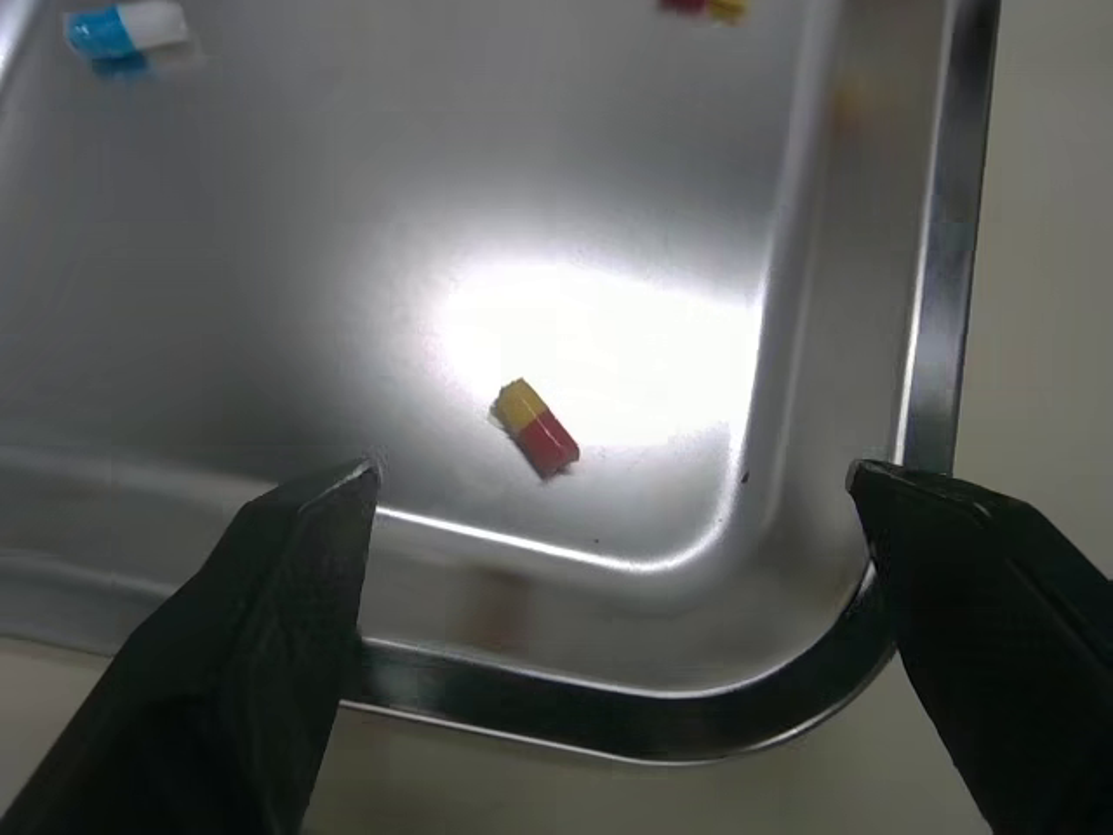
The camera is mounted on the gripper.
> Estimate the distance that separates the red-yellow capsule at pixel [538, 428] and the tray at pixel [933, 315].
~2.8 inches.
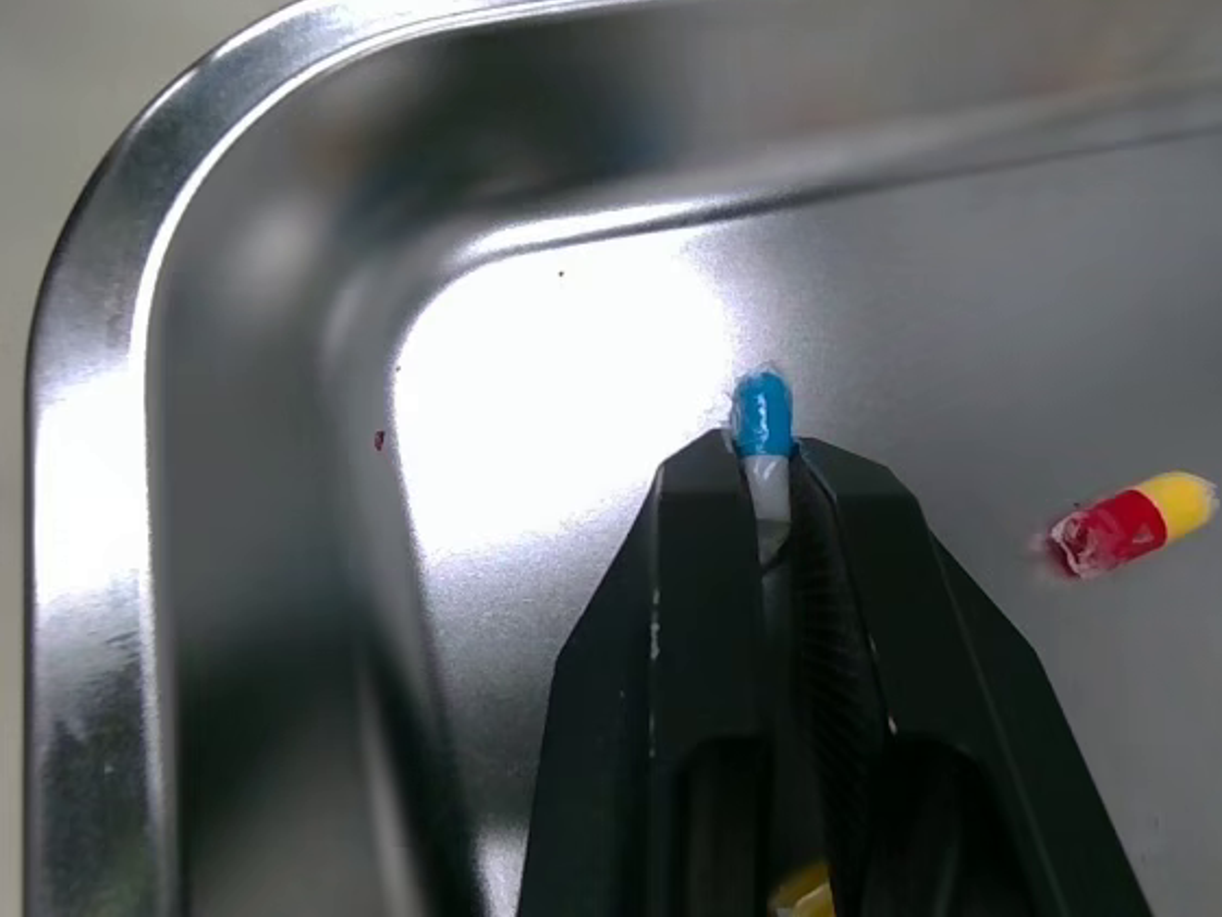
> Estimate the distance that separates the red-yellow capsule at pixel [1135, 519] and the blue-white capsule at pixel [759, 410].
~2.0 inches.
